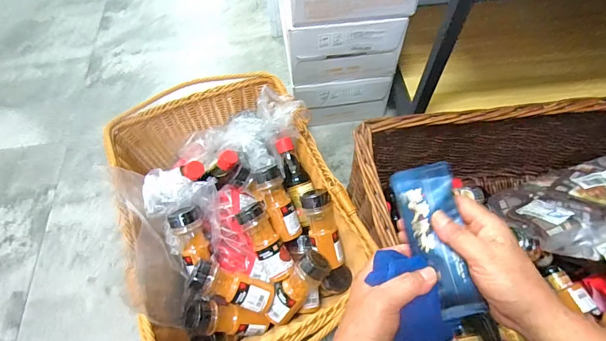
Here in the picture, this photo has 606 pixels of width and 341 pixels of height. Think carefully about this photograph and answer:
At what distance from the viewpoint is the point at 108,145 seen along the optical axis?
0.606 metres

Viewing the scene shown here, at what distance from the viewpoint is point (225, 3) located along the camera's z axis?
117.6 centimetres

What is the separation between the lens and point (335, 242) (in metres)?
0.567

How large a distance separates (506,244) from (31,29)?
1416mm

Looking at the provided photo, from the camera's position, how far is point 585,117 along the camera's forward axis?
0.722m

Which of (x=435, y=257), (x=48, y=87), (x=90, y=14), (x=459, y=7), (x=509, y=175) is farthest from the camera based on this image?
(x=90, y=14)

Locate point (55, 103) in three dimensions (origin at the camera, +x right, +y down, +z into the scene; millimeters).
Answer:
(-700, -191, 997)

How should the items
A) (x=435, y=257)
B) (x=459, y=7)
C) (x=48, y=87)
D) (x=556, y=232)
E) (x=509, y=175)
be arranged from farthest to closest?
1. (x=48, y=87)
2. (x=509, y=175)
3. (x=556, y=232)
4. (x=459, y=7)
5. (x=435, y=257)

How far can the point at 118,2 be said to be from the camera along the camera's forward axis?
1196 millimetres

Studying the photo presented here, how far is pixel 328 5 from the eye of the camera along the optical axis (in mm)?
632

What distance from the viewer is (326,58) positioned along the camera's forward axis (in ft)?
2.458

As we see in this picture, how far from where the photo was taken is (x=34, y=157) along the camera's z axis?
35.32 inches

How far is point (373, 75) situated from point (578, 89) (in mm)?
597

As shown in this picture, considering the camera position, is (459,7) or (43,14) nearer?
(459,7)

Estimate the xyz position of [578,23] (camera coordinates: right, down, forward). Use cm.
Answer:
(69.8, -37.3, 89.2)

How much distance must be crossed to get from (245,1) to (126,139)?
2.434ft

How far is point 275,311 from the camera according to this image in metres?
0.550

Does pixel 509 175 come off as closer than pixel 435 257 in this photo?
No

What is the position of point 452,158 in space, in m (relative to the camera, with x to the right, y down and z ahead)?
(0.316, -0.026, 0.744)

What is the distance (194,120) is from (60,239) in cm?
42.5

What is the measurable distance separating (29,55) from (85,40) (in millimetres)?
162

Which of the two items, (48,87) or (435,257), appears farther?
(48,87)

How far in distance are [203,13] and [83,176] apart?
642mm
